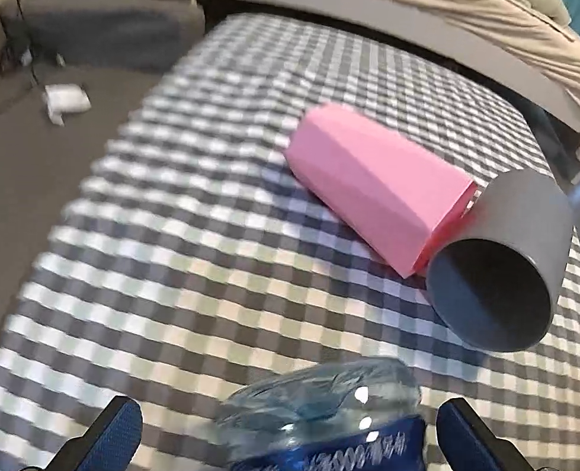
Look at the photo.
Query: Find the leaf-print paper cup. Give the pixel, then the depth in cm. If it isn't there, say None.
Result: None
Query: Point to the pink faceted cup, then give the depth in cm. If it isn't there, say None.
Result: (374, 182), 16.9 cm
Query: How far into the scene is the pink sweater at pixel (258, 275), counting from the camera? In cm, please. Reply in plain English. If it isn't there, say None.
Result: None
